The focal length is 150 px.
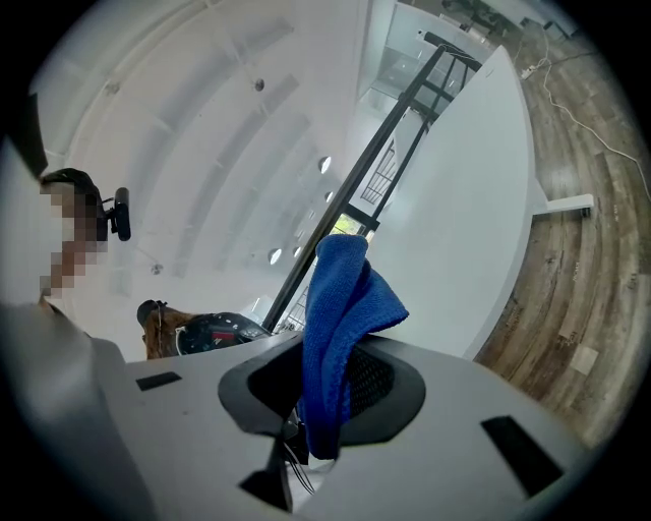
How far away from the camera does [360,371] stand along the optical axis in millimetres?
76

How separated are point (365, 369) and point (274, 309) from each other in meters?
0.930

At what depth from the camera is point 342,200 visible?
32.49 inches

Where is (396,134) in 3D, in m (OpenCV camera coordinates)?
(1.214, -2.146, 2.109)

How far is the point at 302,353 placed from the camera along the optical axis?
0.086 meters

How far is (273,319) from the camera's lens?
2.939ft

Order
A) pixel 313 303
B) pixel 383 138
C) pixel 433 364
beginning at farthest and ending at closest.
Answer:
1. pixel 383 138
2. pixel 313 303
3. pixel 433 364

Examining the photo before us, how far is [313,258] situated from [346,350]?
81.2 cm

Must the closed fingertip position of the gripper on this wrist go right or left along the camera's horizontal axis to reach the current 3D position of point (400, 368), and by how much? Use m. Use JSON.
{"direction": "right", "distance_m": 0.040}

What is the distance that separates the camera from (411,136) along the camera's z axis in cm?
205.8

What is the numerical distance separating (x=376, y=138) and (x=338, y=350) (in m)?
1.105

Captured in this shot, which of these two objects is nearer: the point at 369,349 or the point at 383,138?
the point at 369,349

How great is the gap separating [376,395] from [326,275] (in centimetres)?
7.6

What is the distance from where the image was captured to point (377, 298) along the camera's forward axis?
0.093 m

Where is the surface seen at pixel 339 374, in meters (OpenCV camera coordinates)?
(0.008, 0.066, 0.076)

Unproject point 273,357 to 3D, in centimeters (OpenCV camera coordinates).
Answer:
(-2.6, 4.9, 6.7)

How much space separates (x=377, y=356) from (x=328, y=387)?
0.124 ft

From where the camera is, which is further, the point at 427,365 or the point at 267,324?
the point at 267,324

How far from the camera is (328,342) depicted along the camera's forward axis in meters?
0.084

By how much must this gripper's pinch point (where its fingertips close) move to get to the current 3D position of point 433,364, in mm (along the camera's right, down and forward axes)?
(58, -3, -51)

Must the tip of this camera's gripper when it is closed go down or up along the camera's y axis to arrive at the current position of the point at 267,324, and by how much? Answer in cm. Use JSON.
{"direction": "down", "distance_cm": 36.0}

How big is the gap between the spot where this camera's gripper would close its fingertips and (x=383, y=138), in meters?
1.119

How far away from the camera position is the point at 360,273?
0.100 m

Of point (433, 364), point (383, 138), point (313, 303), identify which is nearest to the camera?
point (433, 364)

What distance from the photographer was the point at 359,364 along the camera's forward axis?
0.077 meters

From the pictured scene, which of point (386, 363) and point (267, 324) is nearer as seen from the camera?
point (386, 363)
